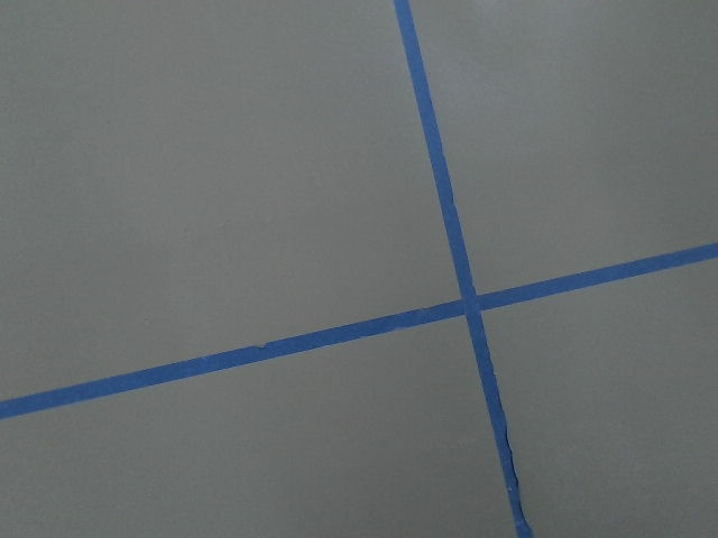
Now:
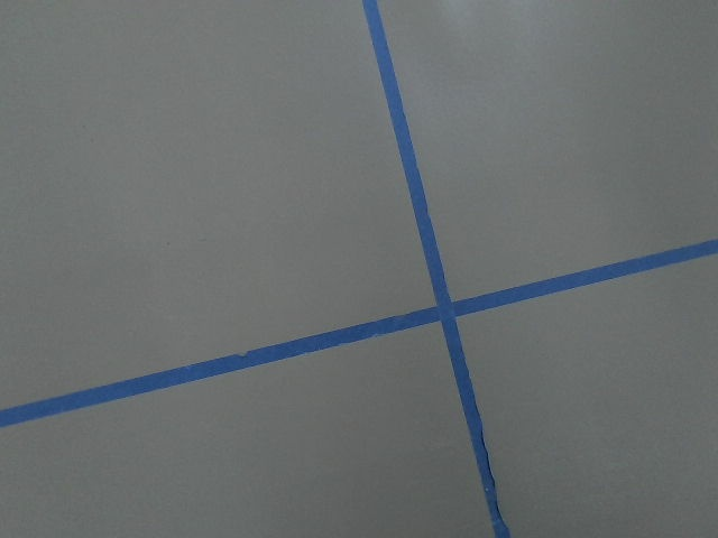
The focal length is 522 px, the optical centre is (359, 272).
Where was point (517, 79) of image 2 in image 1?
[548, 65]
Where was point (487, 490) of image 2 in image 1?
[510, 489]
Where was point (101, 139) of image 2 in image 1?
[118, 121]
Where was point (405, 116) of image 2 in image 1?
[432, 101]
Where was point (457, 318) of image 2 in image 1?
[482, 312]
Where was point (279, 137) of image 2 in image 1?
[302, 121]
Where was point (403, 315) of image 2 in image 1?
[426, 308]
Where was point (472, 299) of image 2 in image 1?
[498, 293]
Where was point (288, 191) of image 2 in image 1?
[310, 177]
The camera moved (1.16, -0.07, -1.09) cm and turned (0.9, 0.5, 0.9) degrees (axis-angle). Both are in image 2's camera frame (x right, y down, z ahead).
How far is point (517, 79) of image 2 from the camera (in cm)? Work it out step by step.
In image 1: (548, 65)
Lens distortion: small
Corrected for the turn = (548, 65) rotated by (-0.9, -0.5, -0.9) degrees = (539, 72)
Shift in x = 539 − 517 = 22 px
Pixels from centre = 539 − 359 = 180 px
Depth = (focal length × move right − pixels from centre × move ahead) ÷ shift = (522 × 1.16 − 180 × (-1.09)) ÷ 22 = (605.52 − (-196.2)) ÷ 22 = 801.72 ÷ 22 = 36.4 cm
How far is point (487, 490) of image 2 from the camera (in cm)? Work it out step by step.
In image 1: (510, 489)
Lens distortion: small
Corrected for the turn = (510, 489) rotated by (-0.9, -0.5, -0.9) degrees = (510, 496)
Shift in x = 510 − 487 = 23 px
Pixels from centre = 510 − 359 = 151 px
Depth = (focal length × move right − pixels from centre × move ahead) ÷ shift = (522 × 1.16 − 151 × (-1.09)) ÷ 23 = (605.52 − (-164.59)) ÷ 23 = 770.11 ÷ 23 = 33.5 cm
